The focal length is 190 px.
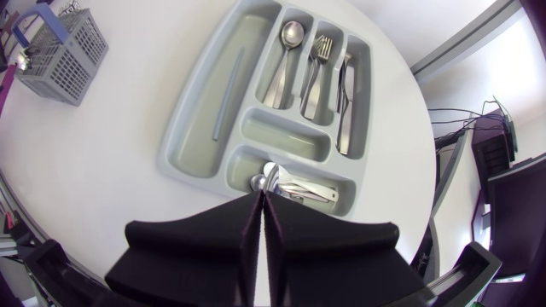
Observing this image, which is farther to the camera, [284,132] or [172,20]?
[172,20]

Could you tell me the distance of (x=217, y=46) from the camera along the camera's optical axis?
279mm

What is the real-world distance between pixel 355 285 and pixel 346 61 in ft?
1.363

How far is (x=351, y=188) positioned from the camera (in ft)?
0.877

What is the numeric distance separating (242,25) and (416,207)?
0.546 metres

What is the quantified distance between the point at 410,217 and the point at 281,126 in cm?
35.3

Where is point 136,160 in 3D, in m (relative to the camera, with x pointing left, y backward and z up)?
(0.192, -0.244, -0.025)

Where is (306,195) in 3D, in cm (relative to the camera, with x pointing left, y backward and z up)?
(-6.2, -27.7, -7.7)

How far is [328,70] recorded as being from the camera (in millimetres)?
328

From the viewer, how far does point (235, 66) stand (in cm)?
30.6

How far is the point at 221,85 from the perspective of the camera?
296 mm

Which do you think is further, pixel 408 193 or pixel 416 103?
pixel 416 103

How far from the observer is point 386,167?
1.073 feet

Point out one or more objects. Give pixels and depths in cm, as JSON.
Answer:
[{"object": "fork", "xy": [317, 55], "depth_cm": 34.0}, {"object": "tray", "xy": [286, 136], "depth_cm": 28.5}, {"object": "spoon", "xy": [290, 38], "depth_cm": 32.7}, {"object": "knife", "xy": [348, 89], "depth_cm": 34.0}]

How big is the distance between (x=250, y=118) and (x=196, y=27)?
0.761 feet

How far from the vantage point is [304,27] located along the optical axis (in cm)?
33.1

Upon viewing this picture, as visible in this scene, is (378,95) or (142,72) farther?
(378,95)

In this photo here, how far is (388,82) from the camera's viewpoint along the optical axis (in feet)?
1.274
